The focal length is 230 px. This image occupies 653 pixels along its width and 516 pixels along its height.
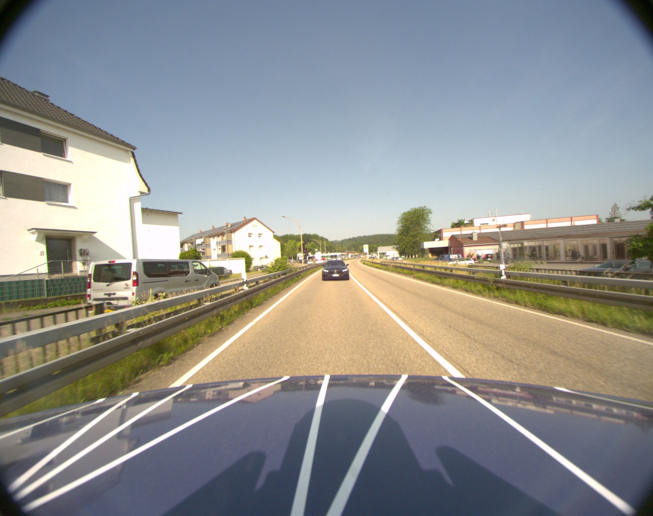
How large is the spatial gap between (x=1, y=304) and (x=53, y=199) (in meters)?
7.55

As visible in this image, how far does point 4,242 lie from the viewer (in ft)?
38.4

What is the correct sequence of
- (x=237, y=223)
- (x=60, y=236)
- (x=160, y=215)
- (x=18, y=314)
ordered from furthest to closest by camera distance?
1. (x=237, y=223)
2. (x=160, y=215)
3. (x=60, y=236)
4. (x=18, y=314)

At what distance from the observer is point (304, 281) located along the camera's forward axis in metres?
17.3

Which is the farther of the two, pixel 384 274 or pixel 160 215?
pixel 160 215

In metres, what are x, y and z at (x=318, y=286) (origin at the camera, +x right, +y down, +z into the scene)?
(-0.58, 1.56, 13.58)

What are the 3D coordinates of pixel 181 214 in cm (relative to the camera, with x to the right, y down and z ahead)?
(-2400, -759, 3761)

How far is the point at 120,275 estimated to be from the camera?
282 inches

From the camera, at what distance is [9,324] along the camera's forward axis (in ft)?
27.1

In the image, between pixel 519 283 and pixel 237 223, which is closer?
pixel 519 283

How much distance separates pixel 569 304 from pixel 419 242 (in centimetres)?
6853

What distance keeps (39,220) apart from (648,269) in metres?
35.6

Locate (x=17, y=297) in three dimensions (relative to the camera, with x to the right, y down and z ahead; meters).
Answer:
(-13.14, 1.56, 9.71)

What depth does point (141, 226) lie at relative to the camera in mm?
17327

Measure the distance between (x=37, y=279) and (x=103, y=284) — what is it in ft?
34.2

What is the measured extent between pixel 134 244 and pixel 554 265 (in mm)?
45012

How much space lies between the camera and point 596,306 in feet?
16.6

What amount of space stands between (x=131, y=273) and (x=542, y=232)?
62701 mm

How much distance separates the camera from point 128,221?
656 inches

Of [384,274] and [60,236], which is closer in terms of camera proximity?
[60,236]

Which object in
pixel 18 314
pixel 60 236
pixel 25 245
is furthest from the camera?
pixel 60 236

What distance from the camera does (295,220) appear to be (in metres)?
26.1

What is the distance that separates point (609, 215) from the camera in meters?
57.8
